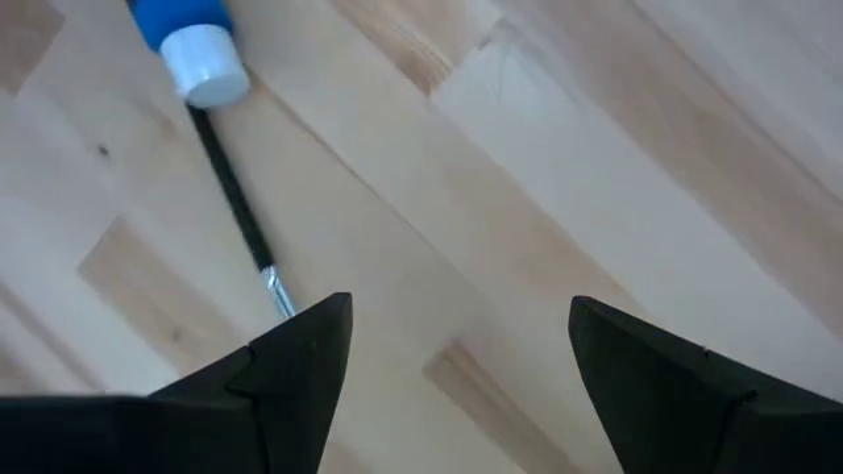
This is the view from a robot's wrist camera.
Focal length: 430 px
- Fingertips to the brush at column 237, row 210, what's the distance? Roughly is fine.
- Approximately 13cm.
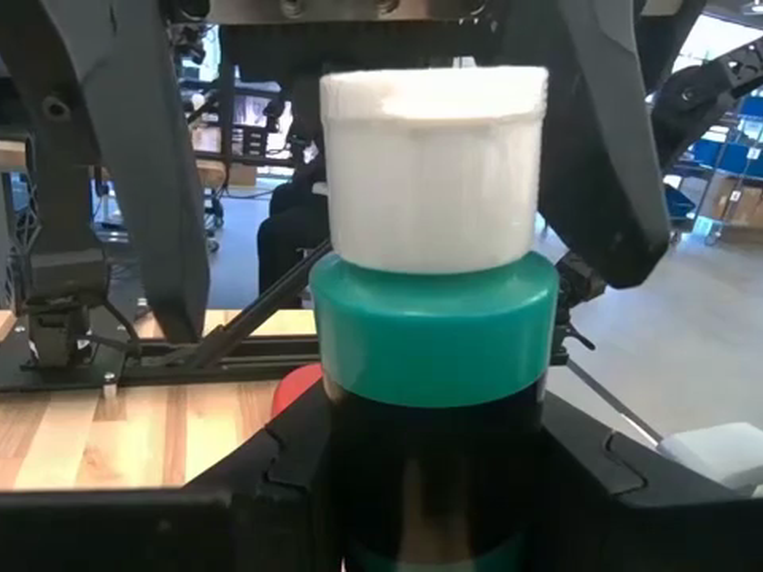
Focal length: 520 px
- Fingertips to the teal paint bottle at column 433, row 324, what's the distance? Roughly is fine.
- Approximately 5cm.
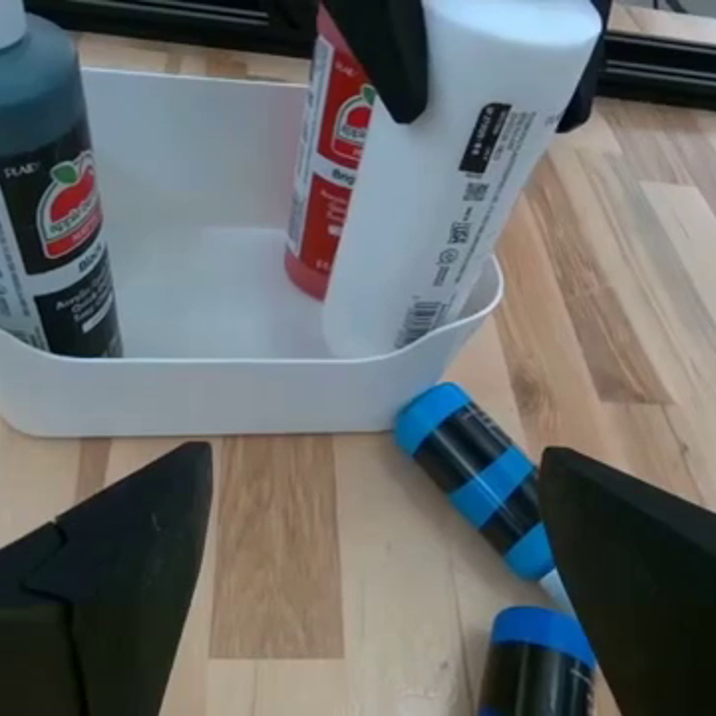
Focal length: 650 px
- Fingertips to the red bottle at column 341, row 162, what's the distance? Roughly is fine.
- Approximately 18cm.
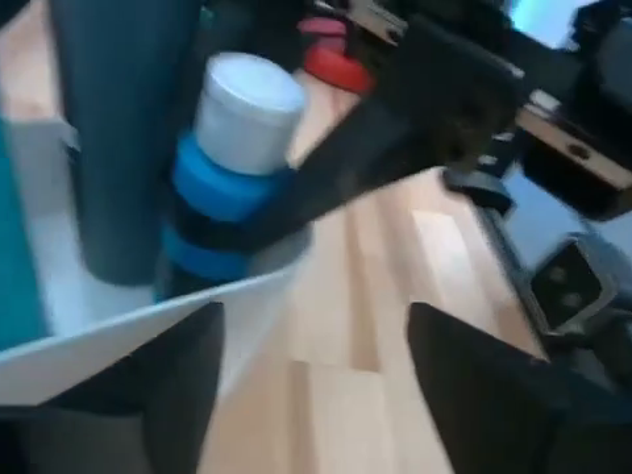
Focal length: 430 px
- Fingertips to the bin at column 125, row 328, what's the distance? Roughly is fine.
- Approximately 5cm.
